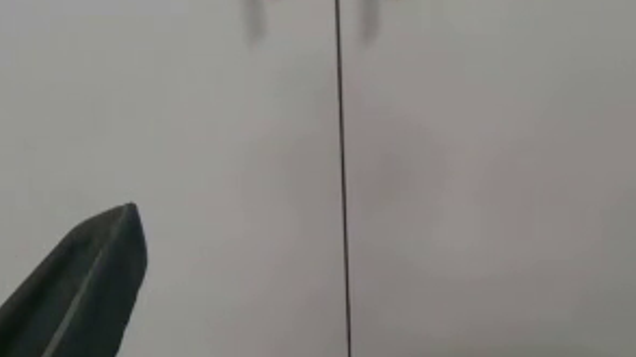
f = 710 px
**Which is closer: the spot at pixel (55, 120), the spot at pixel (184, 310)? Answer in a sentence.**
The spot at pixel (55, 120) is closest.

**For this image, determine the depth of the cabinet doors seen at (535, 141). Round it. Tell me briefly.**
About 23 inches from the camera.

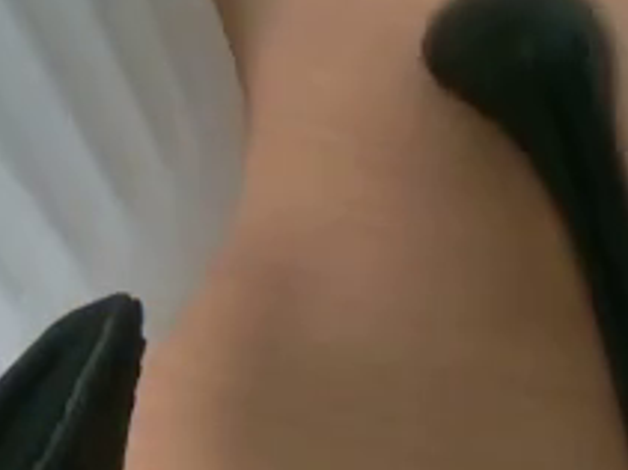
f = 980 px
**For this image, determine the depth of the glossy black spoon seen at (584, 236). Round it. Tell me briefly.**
About 10 inches from the camera.

